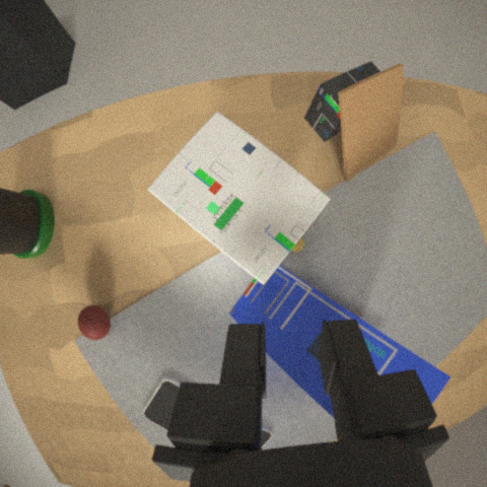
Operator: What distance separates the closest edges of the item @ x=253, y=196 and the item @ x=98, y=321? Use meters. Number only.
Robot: 0.144
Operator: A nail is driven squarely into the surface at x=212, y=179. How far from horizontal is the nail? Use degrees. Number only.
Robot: 90
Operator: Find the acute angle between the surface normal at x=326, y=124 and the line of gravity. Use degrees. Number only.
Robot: 90
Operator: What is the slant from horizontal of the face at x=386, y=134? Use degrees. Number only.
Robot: 56
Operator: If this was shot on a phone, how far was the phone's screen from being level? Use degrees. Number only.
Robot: 2
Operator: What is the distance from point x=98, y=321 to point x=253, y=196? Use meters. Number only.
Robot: 0.224
